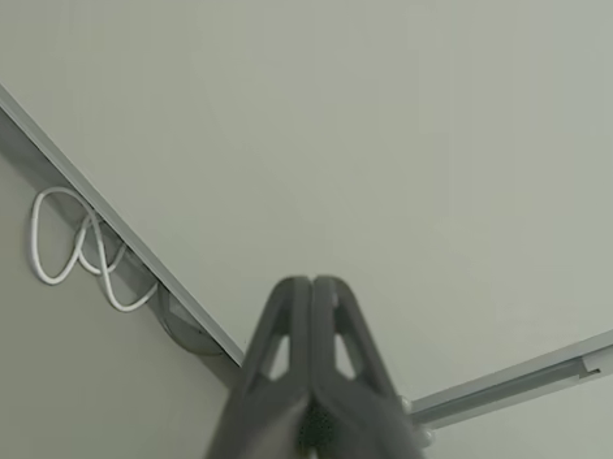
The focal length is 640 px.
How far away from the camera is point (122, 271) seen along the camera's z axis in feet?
2.885

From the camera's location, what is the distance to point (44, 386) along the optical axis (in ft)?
2.244

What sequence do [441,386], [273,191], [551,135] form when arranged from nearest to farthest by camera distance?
[551,135]
[273,191]
[441,386]

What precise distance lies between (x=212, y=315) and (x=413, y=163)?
350mm

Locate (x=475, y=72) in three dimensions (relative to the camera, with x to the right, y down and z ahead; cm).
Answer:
(17.7, -16.4, 66.0)

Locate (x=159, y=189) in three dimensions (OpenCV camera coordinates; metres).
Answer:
(-0.176, -0.048, 0.773)

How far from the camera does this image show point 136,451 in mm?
754

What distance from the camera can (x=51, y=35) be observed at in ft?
2.236

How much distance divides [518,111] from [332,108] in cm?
20.0

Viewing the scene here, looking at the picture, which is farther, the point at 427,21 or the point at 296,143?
the point at 296,143

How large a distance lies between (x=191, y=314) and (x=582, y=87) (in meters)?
0.561

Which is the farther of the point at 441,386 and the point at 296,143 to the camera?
the point at 441,386

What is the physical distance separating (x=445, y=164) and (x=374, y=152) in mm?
82

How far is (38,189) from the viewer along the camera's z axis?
31.95 inches

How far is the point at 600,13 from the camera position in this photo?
0.617 meters

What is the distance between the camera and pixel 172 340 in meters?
0.910

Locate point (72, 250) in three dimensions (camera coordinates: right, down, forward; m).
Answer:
(-0.295, 0.027, 0.812)

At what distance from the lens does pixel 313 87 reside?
685 millimetres

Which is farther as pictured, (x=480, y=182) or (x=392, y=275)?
(x=392, y=275)

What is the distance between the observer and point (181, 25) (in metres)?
0.664

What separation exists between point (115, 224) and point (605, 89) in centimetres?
58.9

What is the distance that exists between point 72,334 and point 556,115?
60.1 cm

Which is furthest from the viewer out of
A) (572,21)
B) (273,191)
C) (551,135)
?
(273,191)
